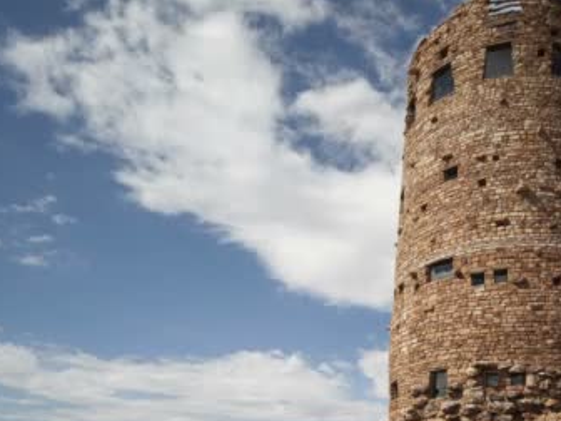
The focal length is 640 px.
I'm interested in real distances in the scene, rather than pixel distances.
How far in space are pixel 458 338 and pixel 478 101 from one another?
7775mm

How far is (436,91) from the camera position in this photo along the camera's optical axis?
22307 millimetres

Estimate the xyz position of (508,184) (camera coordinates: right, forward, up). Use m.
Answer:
(7.00, 19.19, 0.79)

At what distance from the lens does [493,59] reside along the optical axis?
21.0 meters

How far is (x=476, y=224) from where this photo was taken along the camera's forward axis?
19175 mm

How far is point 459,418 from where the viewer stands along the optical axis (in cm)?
1739

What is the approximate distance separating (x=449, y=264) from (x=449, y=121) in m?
5.01

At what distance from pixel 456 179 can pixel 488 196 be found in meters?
1.26

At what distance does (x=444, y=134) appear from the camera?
21.1 meters

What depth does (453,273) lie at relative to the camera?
62.5ft

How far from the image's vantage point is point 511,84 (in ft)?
66.8

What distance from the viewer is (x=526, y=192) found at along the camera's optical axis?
19.0 m

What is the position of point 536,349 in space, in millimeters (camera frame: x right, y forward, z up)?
(7075, 17266, -3839)

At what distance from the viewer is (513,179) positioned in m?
19.2

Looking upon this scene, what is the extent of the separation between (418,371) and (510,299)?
11.4 feet

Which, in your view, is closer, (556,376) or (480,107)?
(556,376)

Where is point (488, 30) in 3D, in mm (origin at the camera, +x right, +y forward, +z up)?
(7100, 21320, 6114)

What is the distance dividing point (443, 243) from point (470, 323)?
9.14ft

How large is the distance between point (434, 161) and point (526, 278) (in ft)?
16.7

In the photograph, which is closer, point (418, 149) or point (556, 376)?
point (556, 376)
